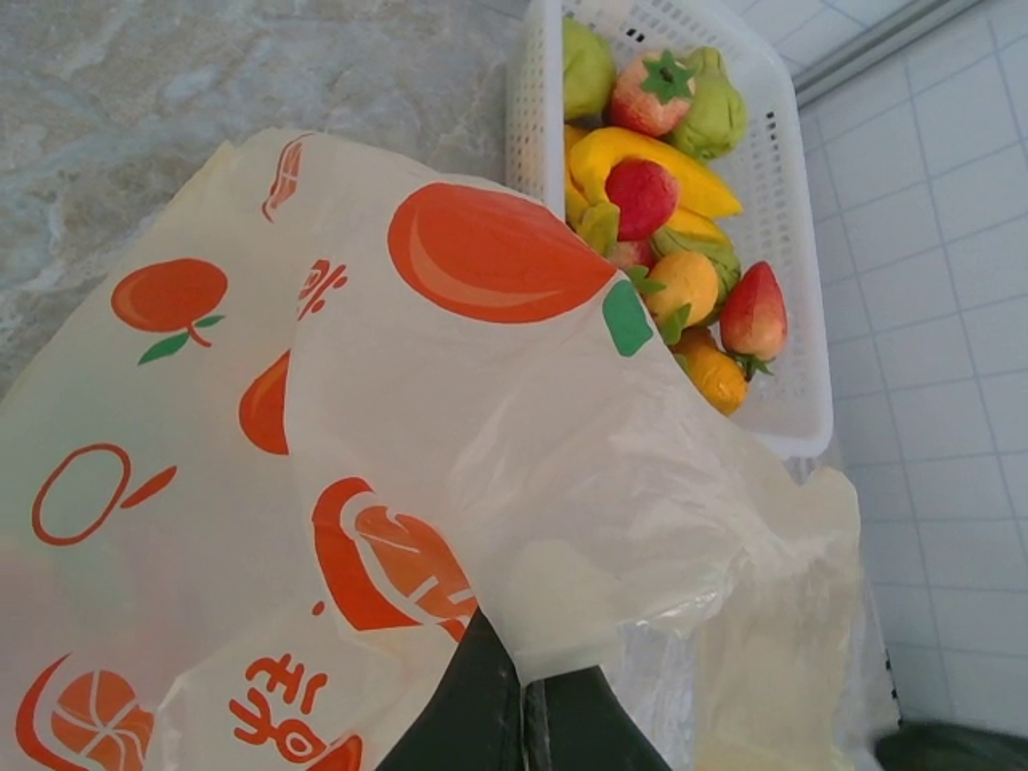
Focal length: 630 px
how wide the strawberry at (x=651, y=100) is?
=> 0.052 meters
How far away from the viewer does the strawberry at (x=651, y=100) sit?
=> 0.411 meters
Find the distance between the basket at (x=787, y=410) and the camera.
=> 0.468 meters
